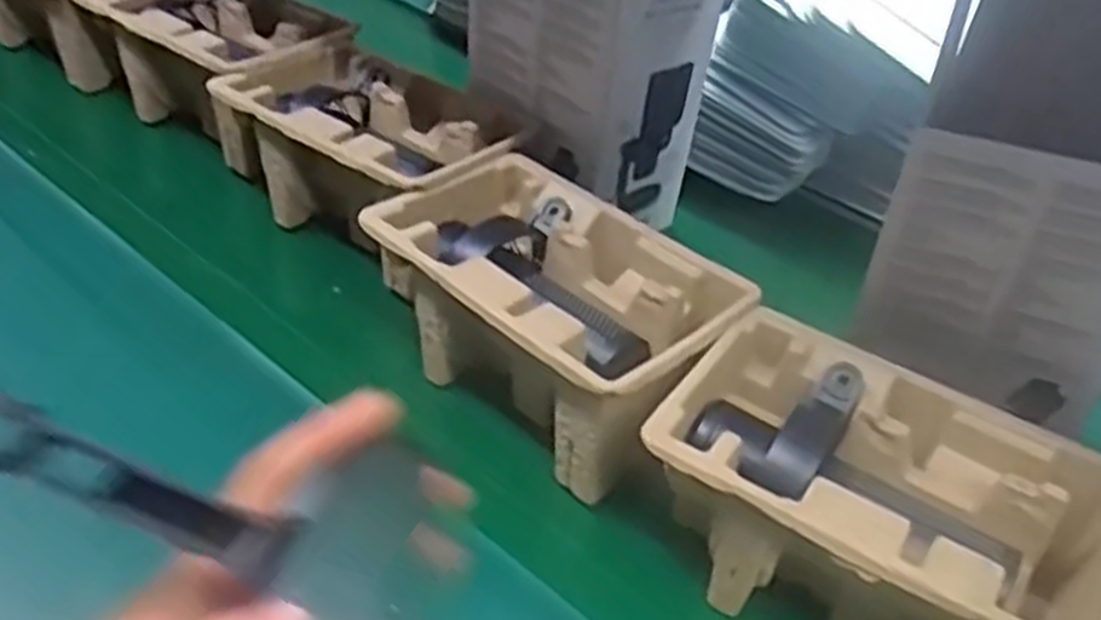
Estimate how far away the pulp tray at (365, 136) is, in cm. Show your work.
Edges: (221, 134), (525, 134)
Actual span ≈ 24.6 cm
Span in pixels = 525 - 221 = 304 px
Focal length ≈ 960 px
Depth = focal length · actual span / span in pixels = 960 · 24.6 / 304 = 77.7 cm
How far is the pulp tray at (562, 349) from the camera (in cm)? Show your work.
Edges: (362, 209), (648, 415)
Actual span ≈ 23.4 cm
Span in pixels = √((648 - 362)² + (415 - 209)²) = 352 px
Depth = focal length · actual span / span in pixels = 960 · 23.4 / 352 = 63.8 cm
